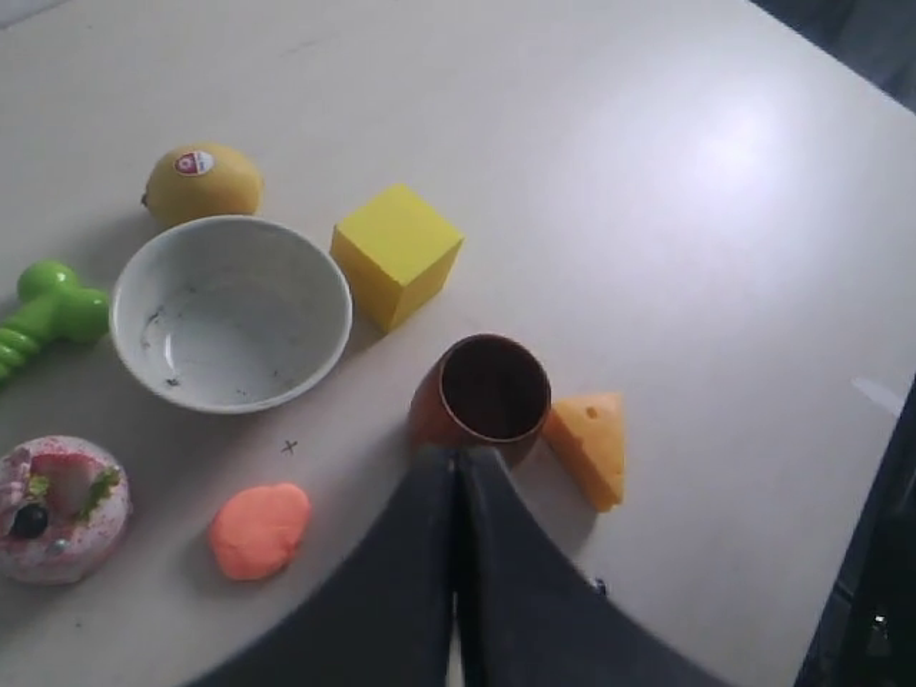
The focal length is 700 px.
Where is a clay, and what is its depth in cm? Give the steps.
Position in the image: (259, 528)
Edge pixels: (246, 488), (277, 571)
Size in pixels = sqrt((277 - 246)^2 + (571 - 488)^2) = 89 px
True size: about 4.7 cm
Depth = focal length * true size / size in pixels = 700 * 4.7 / 89 = 37.0 cm
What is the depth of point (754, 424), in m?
0.513
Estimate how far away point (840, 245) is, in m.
0.640
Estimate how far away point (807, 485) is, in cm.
49.7
